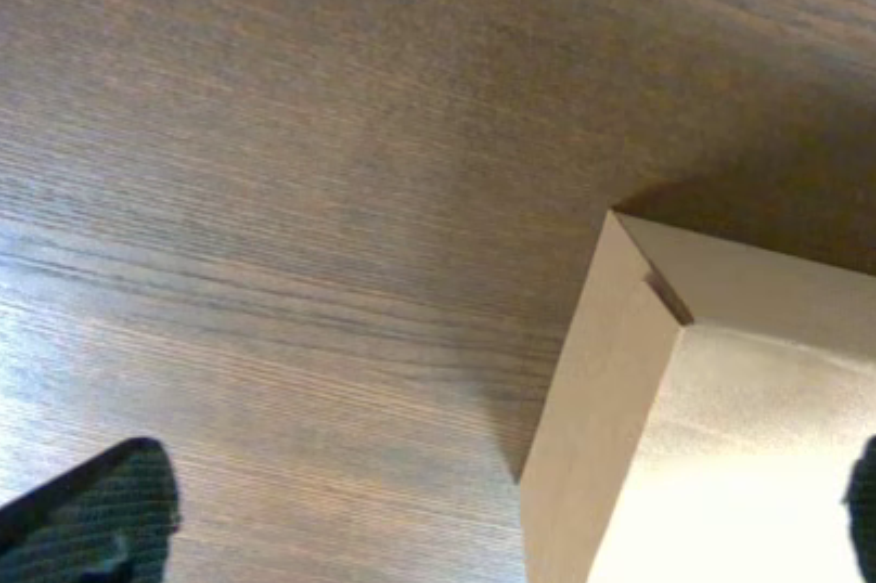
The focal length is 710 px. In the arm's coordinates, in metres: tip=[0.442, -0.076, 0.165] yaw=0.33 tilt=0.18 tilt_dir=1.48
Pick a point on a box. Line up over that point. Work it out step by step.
Box: at (749, 358)
Spot straight below the gripper: (485, 174)
Offset right in the picture ≈ 0.066 m
Offset up in the picture ≈ -0.027 m
Picture right, in the arm's axes = (cos(yaw), sin(yaw)) = (cos(0.33), sin(0.33)) = (0.946, 0.324)
Picture up, in the arm's axes = (-sin(yaw), cos(yaw)) = (-0.324, 0.946)
Move = offset right * picture right + offset up * picture up = 0.066 * (0.946, 0.324) + (-0.027) * (-0.324, 0.946) = (0.071, -0.004) m
Goal = tip + move = (0.442, -0.076) + (0.071, -0.004) = (0.513, -0.080) m
Distance to move = sqrt(0.071^2 + (-0.004)^2) = 0.071 m
Lined up already (within 0.02 m)? 0.071 >= 0.02, so no
